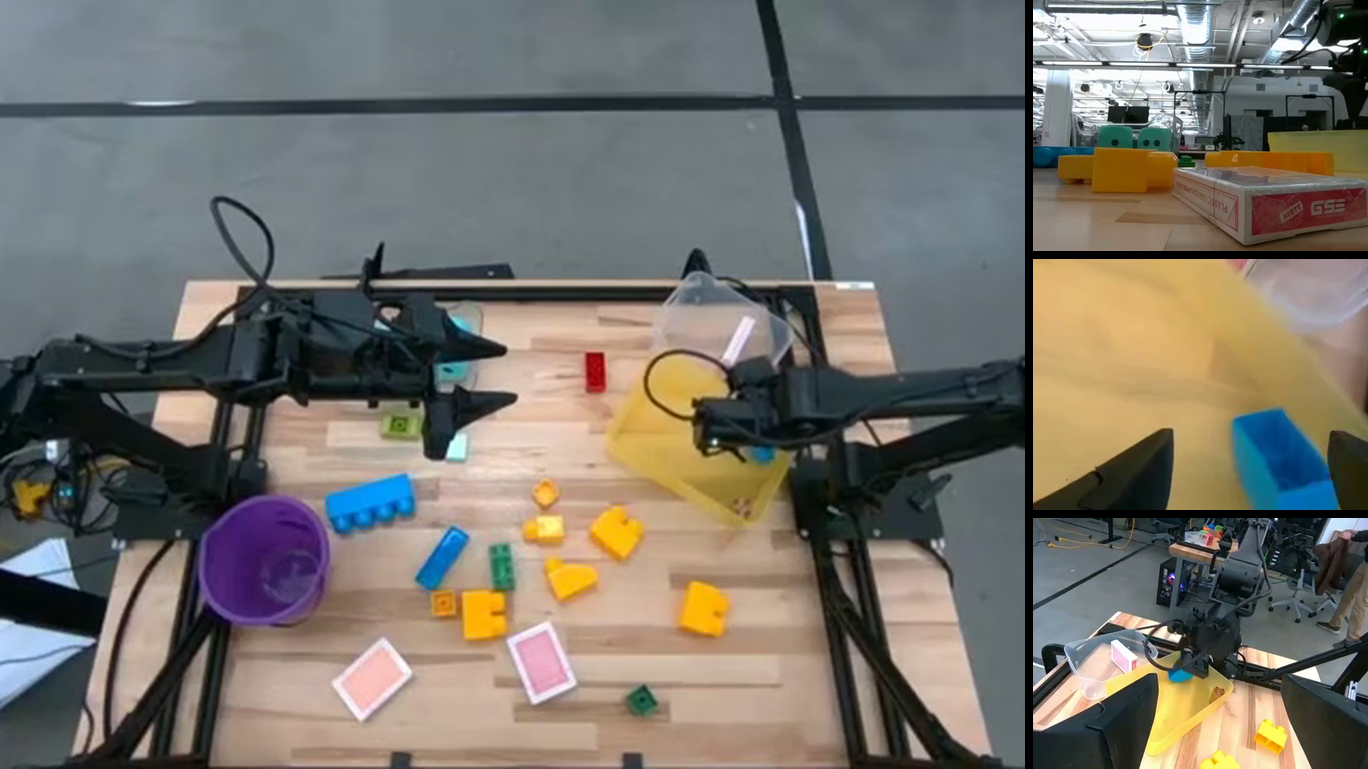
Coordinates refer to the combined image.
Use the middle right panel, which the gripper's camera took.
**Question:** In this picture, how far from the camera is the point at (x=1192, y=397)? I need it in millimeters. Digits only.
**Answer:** 211

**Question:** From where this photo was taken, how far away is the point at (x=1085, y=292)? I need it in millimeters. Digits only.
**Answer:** 208

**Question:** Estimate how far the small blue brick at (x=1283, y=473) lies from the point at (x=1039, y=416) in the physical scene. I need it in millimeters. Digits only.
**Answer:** 138

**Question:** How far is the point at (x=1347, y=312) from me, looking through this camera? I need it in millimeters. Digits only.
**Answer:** 233

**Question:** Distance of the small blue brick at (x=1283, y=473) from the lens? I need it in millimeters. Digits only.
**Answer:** 172

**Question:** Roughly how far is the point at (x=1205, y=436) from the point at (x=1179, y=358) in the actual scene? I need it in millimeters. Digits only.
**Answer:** 50

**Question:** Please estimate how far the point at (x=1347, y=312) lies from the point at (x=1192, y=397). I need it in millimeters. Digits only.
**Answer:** 124

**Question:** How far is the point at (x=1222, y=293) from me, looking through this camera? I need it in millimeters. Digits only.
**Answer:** 219

